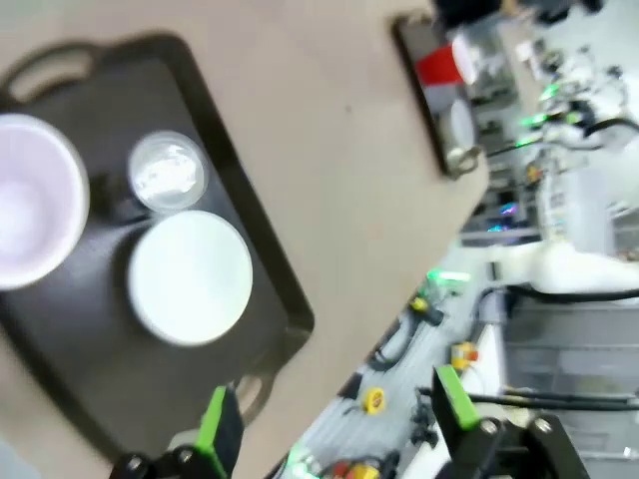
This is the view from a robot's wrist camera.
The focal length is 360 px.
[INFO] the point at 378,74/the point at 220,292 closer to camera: The point at 220,292
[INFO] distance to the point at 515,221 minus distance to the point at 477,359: 141 centimetres
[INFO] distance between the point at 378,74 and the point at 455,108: 24 centimetres
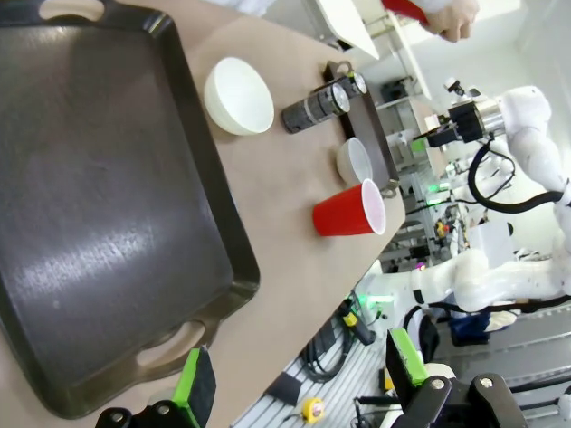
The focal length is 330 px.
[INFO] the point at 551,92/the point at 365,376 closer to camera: The point at 365,376
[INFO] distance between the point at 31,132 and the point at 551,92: 480 centimetres
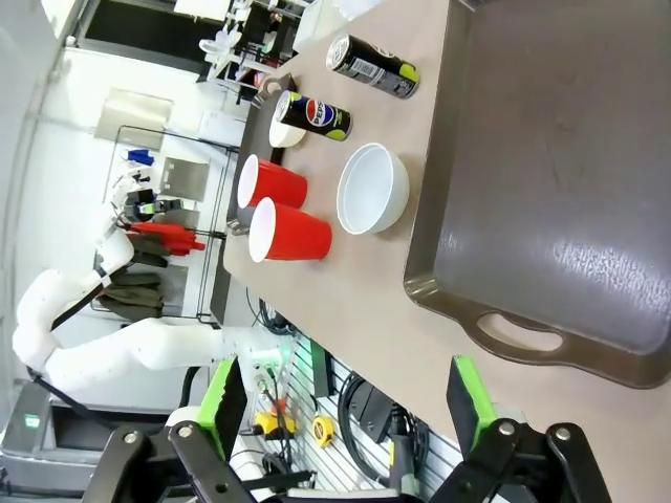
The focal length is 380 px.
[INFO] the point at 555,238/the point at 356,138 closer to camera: The point at 555,238
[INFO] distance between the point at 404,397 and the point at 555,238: 24 centimetres
